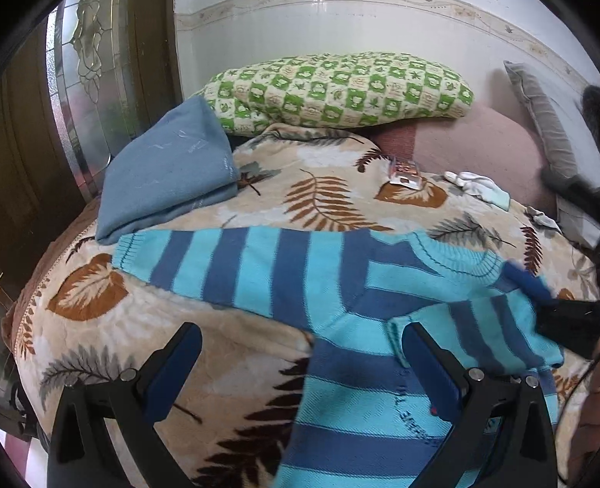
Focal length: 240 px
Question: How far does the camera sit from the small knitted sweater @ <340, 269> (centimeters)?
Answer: 24.3 centimeters

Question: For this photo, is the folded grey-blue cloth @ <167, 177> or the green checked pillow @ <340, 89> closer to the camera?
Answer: the folded grey-blue cloth

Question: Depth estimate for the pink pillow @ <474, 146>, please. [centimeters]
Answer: 40.4 centimeters

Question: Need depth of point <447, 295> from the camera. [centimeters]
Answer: 21.9 centimeters

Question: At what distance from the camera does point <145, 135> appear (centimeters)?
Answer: 39.1 centimeters

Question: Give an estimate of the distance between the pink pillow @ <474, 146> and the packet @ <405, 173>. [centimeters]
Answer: 22.1 centimeters

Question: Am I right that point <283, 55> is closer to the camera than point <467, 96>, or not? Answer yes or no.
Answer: no

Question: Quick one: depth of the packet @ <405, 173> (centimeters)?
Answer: 41.5 centimeters

